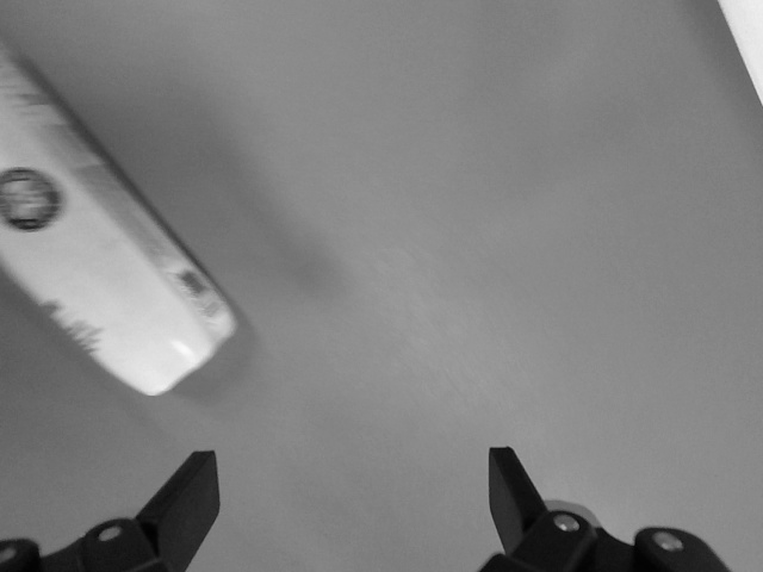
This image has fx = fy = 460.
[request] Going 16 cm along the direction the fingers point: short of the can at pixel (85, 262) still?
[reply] No
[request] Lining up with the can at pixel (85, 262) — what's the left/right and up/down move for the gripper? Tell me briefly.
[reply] Roughly 13.5 cm to the left and 6.5 cm up.
